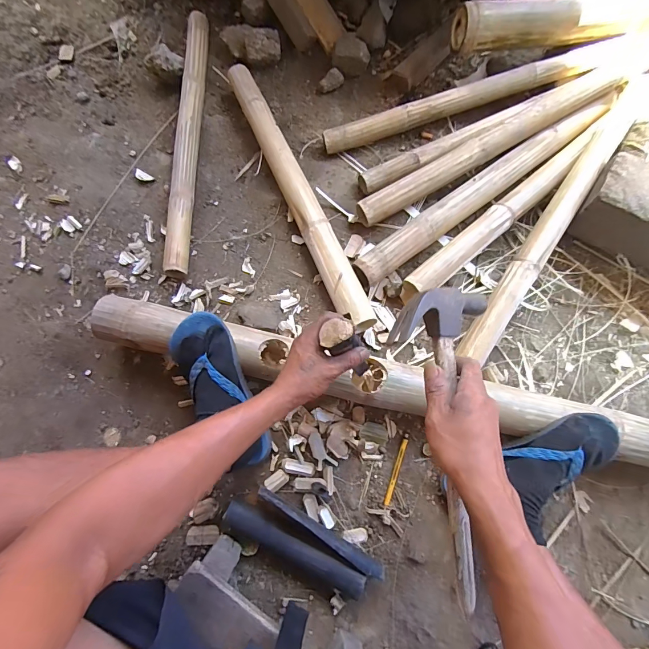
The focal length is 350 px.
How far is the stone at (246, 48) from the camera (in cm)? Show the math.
Opposite edges: (220, 37), (281, 46)
True size ≈ 14.4 cm
Apparent size = sqrt((281 - 220)^2 + (46 - 37)^2) = 62 px
Distance from the camera = focal length * true size / apparent size = 350 * 14.4 / 62 = 81.3 cm
